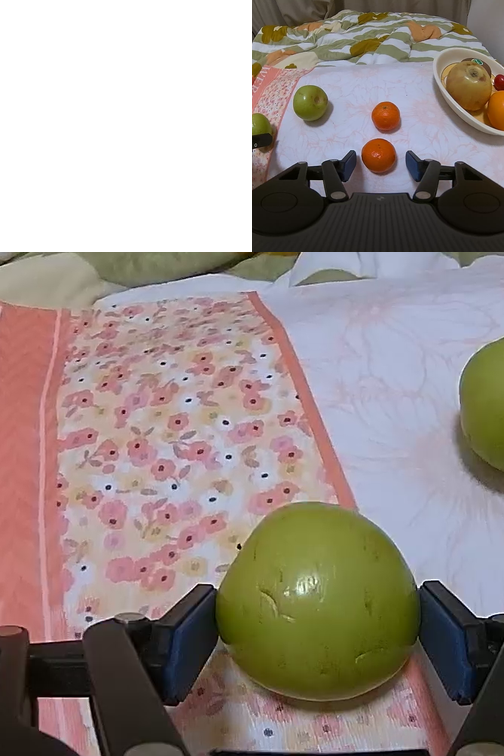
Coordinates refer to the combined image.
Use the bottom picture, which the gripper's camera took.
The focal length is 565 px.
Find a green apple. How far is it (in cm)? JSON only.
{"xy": [317, 609], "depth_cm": 12.7}
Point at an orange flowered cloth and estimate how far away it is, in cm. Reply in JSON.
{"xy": [138, 426], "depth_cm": 22.2}
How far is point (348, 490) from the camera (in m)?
0.204
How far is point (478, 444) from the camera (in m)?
0.190
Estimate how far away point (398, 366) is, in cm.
24.0
